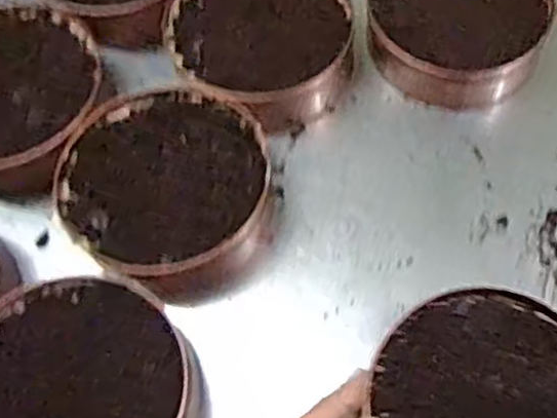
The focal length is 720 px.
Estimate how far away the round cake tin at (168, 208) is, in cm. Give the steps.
Endpoints: (52, 195), (283, 195)
True size ≈ 17.3 cm
Size in the image = 283 - 52 = 231 px
Distance = focal length × true size / size in the image = 720 × 17.3 / 231 = 53.9 cm
